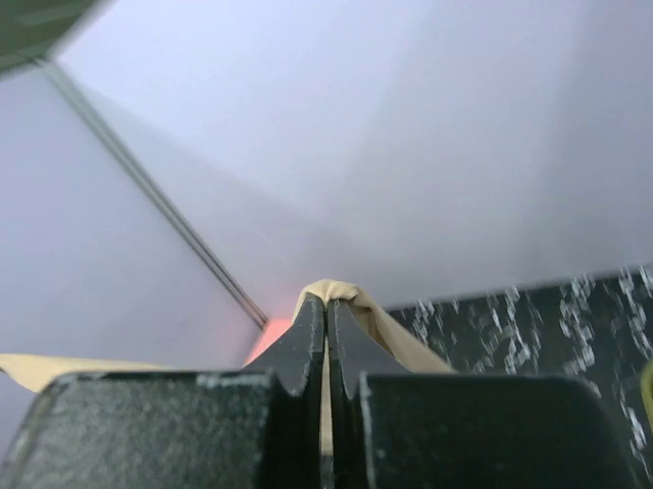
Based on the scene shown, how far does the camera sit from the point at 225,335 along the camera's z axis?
3.877ft

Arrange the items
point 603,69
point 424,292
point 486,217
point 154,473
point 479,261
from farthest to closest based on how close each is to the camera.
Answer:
point 424,292, point 479,261, point 486,217, point 603,69, point 154,473

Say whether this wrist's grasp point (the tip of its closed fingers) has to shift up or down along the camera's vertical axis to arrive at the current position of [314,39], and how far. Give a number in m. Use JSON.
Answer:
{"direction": "up", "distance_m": 0.393}

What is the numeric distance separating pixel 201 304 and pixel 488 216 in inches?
31.11

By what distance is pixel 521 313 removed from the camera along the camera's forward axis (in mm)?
870

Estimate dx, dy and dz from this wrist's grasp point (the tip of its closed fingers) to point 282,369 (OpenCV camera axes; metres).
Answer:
(-0.008, 0.004, -0.071)

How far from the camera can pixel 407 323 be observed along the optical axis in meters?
1.03

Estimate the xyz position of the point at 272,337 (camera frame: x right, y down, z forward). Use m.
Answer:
(-0.176, 0.272, 1.221)

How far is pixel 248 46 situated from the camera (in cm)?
75.1

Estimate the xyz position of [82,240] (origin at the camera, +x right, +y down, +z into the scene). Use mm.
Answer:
(-563, -18, 897)

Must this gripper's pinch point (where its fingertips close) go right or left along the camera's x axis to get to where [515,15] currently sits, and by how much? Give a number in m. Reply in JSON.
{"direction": "right", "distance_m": 0.283}

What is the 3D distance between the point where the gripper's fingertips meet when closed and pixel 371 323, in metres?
0.03

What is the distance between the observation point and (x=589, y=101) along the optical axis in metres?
0.64

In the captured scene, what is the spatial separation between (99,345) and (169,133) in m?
0.51

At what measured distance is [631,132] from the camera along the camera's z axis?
655mm

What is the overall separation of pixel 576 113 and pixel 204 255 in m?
0.96

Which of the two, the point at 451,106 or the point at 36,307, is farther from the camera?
the point at 36,307

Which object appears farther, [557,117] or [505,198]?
[505,198]

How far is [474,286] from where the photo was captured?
963 millimetres

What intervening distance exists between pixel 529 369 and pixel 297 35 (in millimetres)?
759

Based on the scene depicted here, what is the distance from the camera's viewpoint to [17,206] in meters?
0.81

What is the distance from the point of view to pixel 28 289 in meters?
0.79

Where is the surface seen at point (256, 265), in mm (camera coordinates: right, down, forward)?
(-212, 47, 1149)

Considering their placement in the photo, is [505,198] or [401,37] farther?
[505,198]

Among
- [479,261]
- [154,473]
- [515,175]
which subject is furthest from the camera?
[479,261]

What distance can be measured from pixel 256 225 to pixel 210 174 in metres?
0.17

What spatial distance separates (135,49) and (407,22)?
56.7 cm
